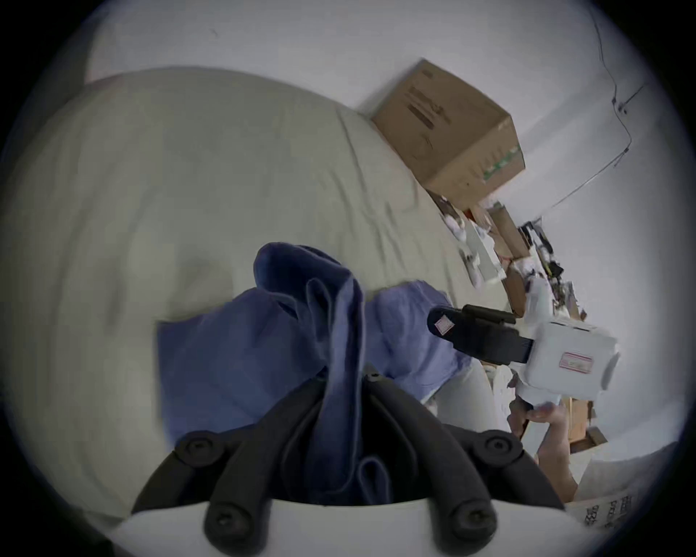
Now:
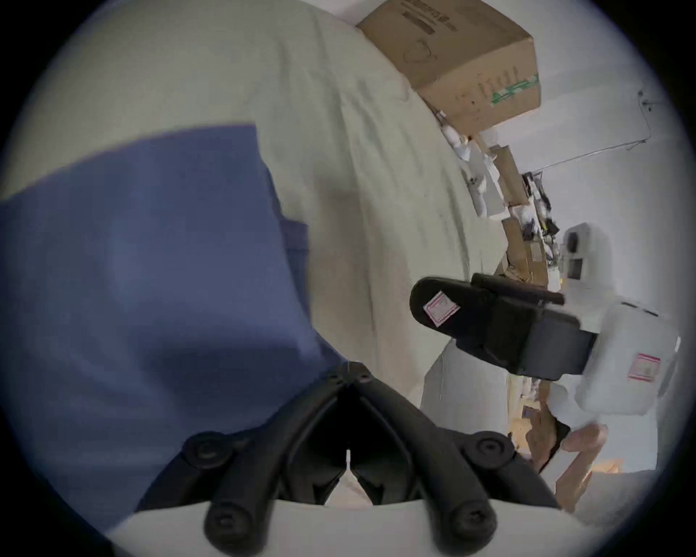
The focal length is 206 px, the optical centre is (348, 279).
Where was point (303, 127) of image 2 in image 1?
[370, 265]
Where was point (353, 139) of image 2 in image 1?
[391, 265]
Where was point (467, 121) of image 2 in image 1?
[465, 198]
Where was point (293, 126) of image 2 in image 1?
[366, 265]
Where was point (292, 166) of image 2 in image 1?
[370, 289]
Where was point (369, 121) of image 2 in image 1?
[397, 245]
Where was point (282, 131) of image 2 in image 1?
[362, 270]
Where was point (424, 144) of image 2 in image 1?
[429, 245]
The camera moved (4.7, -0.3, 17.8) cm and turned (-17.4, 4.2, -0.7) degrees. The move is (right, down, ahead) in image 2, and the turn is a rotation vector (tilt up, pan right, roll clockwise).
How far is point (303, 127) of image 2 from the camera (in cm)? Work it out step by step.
Match in image 1: (370, 265)
Lens distortion: too large to triangulate
Depth by eye ≈ 12.9 cm
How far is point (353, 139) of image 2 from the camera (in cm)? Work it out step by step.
Match in image 1: (391, 265)
Lens distortion: too large to triangulate
Depth by eye ≈ 16.3 cm
